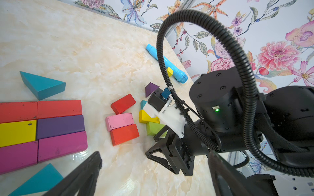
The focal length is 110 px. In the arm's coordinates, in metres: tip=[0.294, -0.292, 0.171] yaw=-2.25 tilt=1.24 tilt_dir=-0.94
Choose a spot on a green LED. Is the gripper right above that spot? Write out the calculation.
Green LED: at (217, 110)
Where the gripper would land: (101, 174)
Error right in the picture ≈ 0.059 m
Error up in the picture ≈ 0.046 m
Picture right, in the arm's axes = (cos(yaw), sin(yaw)) = (cos(-2.25), sin(-2.25)) = (-0.628, -0.778)
Picture up, in the arm's axes = (-sin(yaw), cos(yaw)) = (0.778, -0.628)
Move = error right × picture right + error up × picture up = 0.059 × (-0.628, -0.778) + 0.046 × (0.778, -0.628) = (-0.001, -0.075) m
New position = tip + move = (0.294, -0.292) + (-0.001, -0.075) = (0.293, -0.367) m
Distance to move = √((-0.001)² + (-0.075)²) = 0.075 m
Lined up (within 0.02 m)? 0.075 ≥ 0.02, so no
